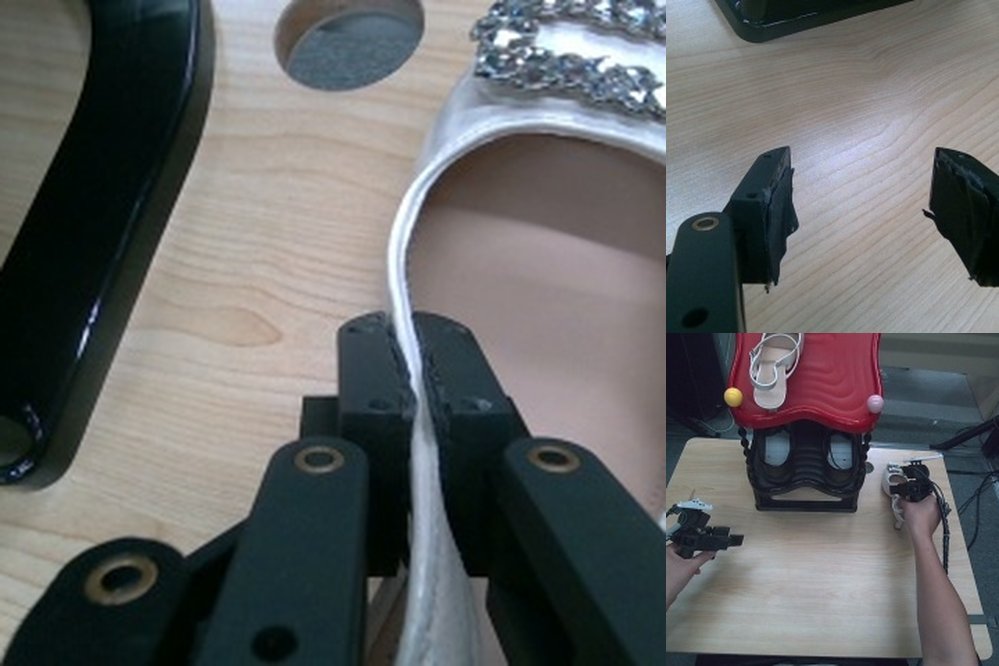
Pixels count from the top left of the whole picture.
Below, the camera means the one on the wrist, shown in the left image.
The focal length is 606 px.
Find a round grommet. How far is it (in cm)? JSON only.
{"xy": [348, 40], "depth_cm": 19.9}
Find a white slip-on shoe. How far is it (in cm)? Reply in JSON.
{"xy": [583, 278], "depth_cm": 15.2}
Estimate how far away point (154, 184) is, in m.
0.178
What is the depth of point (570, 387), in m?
0.144
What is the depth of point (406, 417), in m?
0.081
